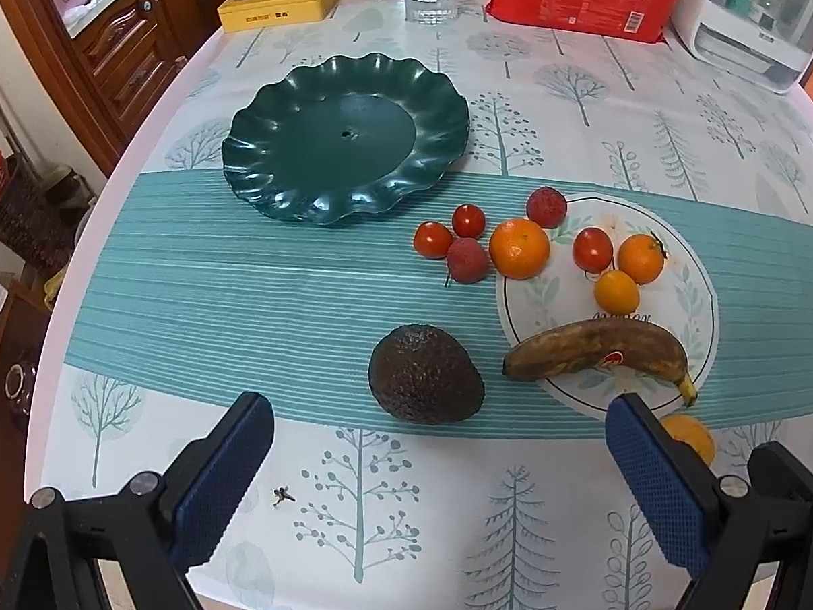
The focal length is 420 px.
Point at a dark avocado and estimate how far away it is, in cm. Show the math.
Position in the image: (424, 377)
Edge pixels: (368, 374), (479, 374)
Apparent size = 479 - 368 = 111 px
Actual size ≈ 6.6 cm
Depth = focal length × actual size / apparent size = 420 × 6.6 / 111 = 25.0 cm
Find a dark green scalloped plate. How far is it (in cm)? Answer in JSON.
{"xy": [330, 142], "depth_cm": 37.8}
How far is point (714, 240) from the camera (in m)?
0.341
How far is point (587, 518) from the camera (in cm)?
23.3
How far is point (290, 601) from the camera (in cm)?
20.3
